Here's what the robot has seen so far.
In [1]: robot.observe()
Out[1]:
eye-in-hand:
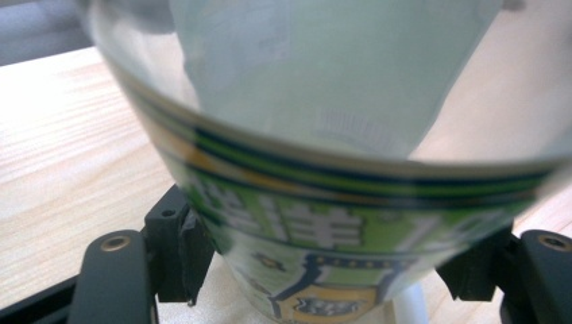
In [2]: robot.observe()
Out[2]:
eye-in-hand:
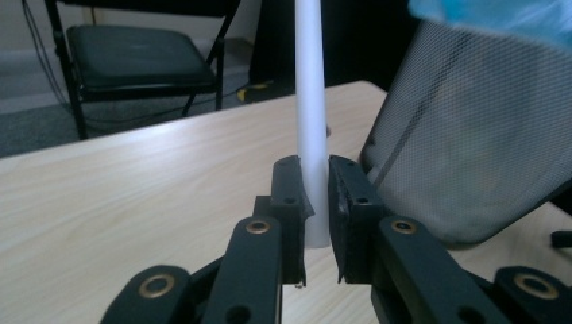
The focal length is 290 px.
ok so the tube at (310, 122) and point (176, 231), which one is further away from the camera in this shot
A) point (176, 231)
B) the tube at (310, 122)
A
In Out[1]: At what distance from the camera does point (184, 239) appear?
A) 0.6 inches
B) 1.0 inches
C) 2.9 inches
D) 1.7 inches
C
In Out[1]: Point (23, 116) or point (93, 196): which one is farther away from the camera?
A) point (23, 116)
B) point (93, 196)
A
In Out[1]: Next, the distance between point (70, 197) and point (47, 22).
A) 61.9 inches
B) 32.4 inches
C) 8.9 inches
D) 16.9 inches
A
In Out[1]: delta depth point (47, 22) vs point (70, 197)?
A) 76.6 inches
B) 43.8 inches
B
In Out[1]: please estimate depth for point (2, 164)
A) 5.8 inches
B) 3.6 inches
A
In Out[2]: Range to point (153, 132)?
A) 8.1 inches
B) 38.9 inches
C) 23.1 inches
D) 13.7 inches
D
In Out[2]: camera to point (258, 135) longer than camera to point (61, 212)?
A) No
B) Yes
B
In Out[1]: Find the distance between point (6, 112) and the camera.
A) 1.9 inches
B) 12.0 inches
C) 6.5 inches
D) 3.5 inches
C
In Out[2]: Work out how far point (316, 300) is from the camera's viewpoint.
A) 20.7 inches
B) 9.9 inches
B
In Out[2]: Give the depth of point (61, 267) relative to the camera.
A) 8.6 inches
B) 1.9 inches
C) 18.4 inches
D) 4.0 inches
A
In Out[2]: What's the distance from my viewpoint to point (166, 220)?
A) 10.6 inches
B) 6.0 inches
A
